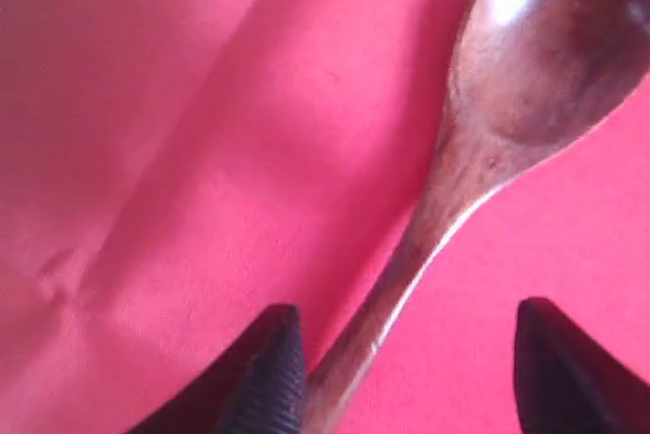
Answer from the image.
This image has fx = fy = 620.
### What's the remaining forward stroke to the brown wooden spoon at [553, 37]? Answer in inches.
~1.5 inches

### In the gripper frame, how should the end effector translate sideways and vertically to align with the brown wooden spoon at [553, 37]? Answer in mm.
33 millimetres to the right and 54 millimetres up

